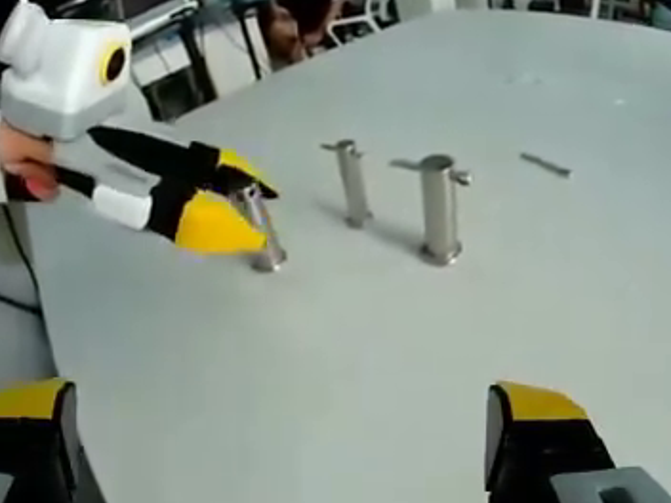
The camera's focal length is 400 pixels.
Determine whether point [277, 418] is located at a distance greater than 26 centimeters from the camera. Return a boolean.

False

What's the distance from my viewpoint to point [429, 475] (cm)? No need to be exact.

Approx. 15 centimeters.

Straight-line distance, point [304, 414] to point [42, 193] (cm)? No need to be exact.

Approx. 21 centimeters.

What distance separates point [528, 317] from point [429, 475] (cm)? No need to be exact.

Approx. 10 centimeters.

